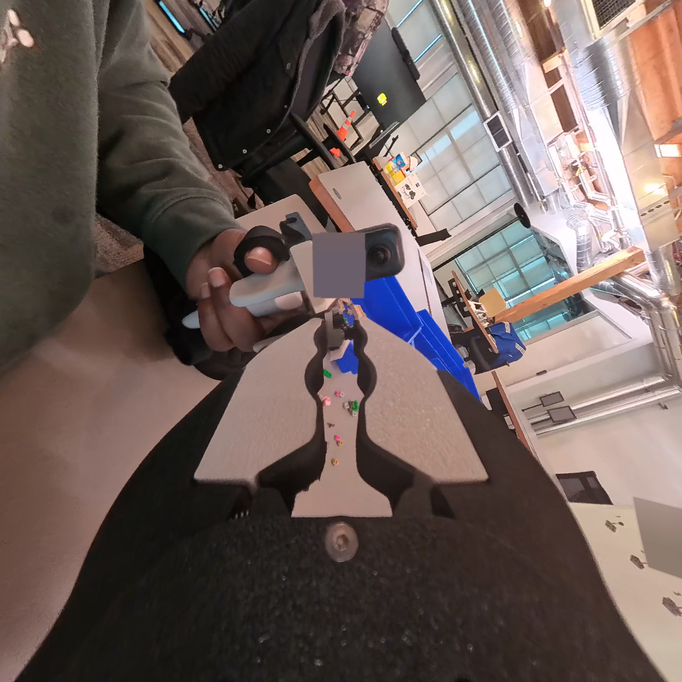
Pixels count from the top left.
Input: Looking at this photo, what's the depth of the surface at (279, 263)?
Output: 167 mm from the camera.
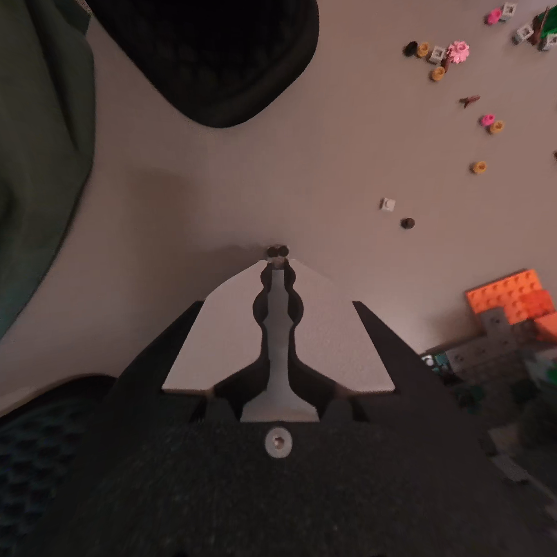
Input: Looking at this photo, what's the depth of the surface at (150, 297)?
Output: 182 mm from the camera.
